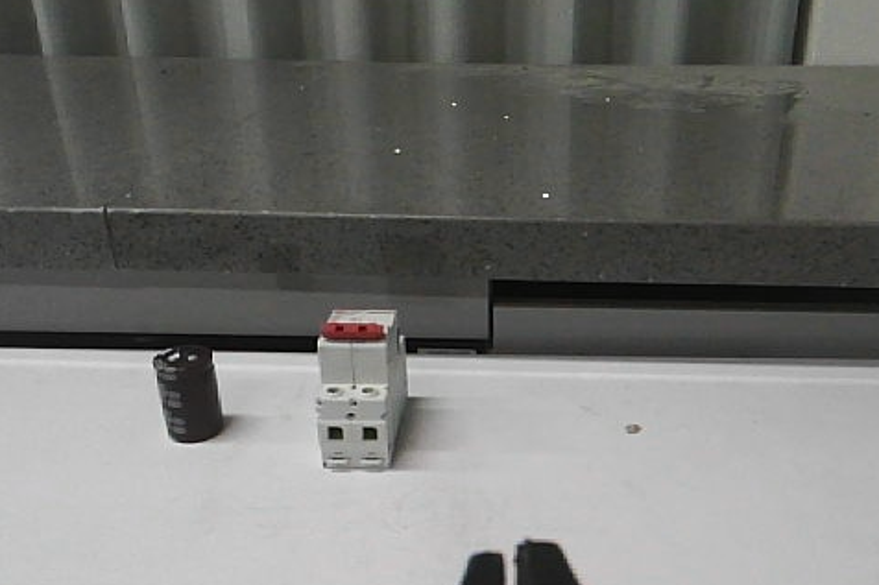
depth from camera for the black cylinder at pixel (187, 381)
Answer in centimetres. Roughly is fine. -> 48 cm.
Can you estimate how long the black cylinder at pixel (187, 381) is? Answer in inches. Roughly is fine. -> 2 in.
